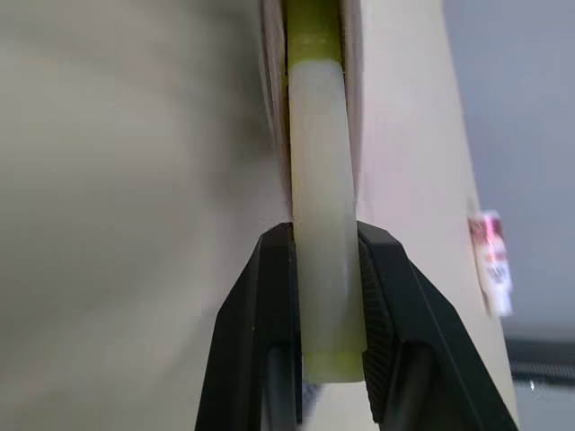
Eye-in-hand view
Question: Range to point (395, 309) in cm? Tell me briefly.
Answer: About 6.2 cm from the camera.

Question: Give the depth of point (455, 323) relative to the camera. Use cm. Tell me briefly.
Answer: 6.2 cm from the camera.

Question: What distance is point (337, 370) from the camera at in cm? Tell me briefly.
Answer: 7.2 cm or so.

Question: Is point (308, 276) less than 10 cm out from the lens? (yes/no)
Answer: Yes.

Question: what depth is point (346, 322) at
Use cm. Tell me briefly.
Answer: The camera is 7.3 cm from point (346, 322).

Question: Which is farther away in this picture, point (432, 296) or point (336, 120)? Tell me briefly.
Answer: I'd go with point (336, 120).

